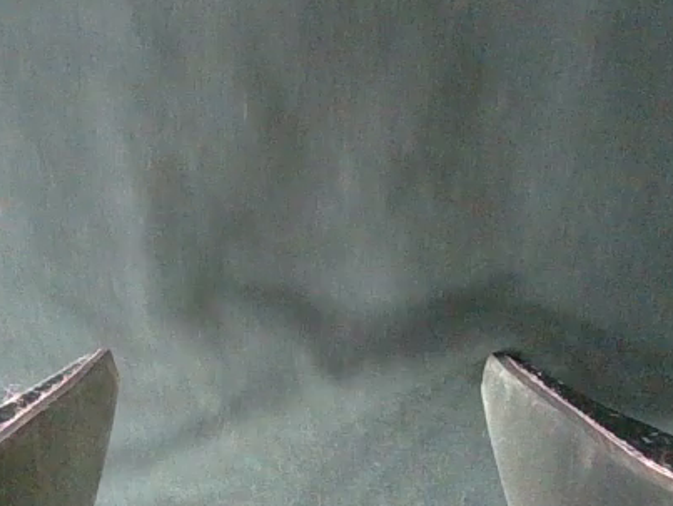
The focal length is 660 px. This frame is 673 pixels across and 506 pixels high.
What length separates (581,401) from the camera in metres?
0.112

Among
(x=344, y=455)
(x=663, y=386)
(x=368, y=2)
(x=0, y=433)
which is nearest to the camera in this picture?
(x=0, y=433)

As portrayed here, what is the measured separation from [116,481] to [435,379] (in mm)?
104

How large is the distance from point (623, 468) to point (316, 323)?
0.082 metres

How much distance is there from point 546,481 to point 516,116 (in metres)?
0.067

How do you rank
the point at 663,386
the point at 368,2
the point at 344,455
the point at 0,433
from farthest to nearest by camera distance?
the point at 344,455
the point at 663,386
the point at 368,2
the point at 0,433

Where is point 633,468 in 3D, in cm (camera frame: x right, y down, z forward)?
(3.8, 2.8, 8.4)

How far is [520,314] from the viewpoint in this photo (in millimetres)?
144

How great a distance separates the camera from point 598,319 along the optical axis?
142mm

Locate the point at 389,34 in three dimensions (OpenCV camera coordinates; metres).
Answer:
(0.010, -0.041, 0.126)

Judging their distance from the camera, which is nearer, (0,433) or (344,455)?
(0,433)

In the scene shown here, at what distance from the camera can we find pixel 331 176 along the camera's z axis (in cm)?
14.0

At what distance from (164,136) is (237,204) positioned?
2.2 cm

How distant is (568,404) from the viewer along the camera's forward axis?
109mm

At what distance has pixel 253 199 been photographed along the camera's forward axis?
0.145 m

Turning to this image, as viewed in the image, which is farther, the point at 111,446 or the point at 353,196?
the point at 111,446

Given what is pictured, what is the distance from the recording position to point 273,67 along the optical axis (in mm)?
132

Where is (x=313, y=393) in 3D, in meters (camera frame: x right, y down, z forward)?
(-0.006, 0.035, 0.164)

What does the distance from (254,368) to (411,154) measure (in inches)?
2.66

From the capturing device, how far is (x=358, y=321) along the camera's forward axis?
0.152m

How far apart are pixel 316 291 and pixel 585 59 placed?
0.073m

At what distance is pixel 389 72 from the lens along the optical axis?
129mm

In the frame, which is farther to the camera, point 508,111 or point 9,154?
point 9,154
